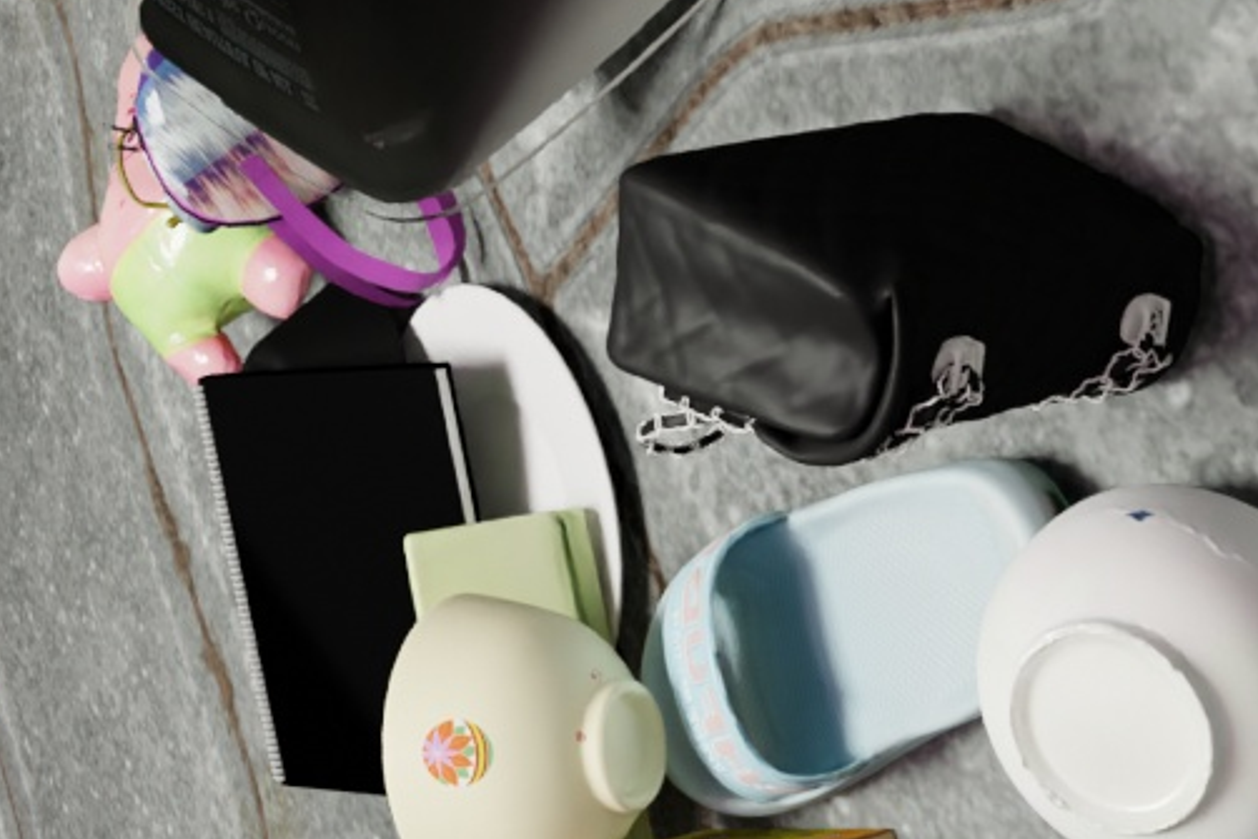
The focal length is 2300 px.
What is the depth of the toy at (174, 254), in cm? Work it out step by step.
Edge pixels: (121, 65), (299, 305)
True size ~ 16.5 cm
Apparent size = sqrt((299 - 121)**2 + (305 - 65)**2) = 299 px
Distance from the camera = focal length * true size / apparent size = 2300 * 16.5 / 299 = 126.9 cm
